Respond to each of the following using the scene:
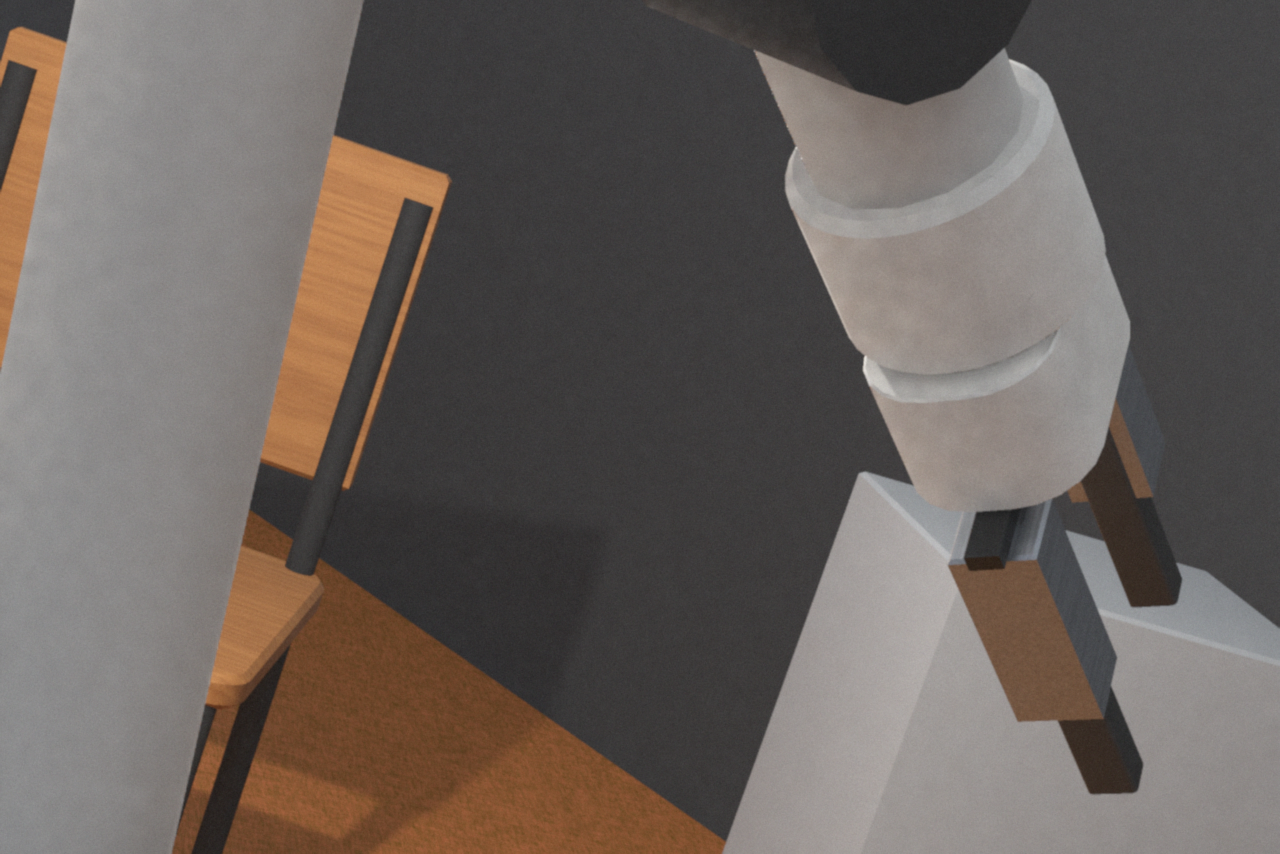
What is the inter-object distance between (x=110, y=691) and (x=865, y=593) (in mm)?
2091

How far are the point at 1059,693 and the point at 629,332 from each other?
345.0 cm

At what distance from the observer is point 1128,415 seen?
86.0 centimetres

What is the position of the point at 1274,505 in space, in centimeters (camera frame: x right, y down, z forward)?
(71.9, 8.9, 344.7)

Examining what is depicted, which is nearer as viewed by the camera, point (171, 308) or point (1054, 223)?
point (171, 308)

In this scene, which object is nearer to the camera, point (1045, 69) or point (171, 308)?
point (171, 308)

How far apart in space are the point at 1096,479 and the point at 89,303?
0.359 metres

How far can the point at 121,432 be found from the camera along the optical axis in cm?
61.7

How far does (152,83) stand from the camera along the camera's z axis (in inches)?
23.64

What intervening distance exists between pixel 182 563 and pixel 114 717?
0.036 metres

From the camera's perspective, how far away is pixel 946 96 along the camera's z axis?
0.725 meters

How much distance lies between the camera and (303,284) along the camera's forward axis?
2.764 meters

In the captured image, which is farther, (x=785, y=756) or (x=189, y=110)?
(x=785, y=756)

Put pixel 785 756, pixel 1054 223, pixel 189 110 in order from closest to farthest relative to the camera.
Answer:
1. pixel 189 110
2. pixel 1054 223
3. pixel 785 756

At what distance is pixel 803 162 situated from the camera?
0.764m

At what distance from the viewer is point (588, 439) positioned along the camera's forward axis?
4.294 metres

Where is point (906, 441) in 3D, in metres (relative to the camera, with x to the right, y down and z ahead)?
(0.069, 0.004, 0.785)

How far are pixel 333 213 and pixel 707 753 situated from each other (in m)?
1.489

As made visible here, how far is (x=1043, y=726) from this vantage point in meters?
2.546

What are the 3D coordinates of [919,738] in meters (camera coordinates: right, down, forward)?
(0.232, 0.259, 2.526)

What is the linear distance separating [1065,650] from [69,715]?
0.943ft

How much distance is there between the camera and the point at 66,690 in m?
0.631

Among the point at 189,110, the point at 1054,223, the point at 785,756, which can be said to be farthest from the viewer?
the point at 785,756
